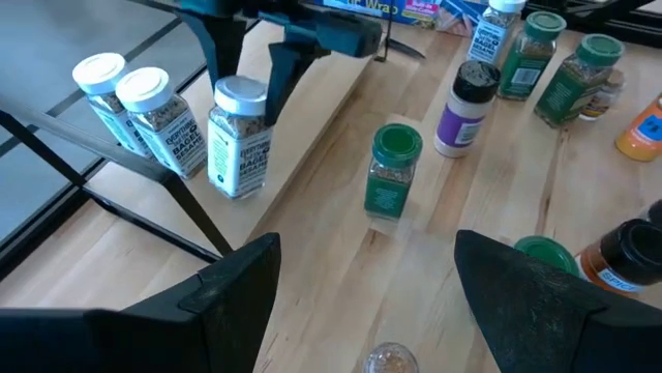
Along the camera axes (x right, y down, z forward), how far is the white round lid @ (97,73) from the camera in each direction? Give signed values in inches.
-8.3, -4.1, 11.6

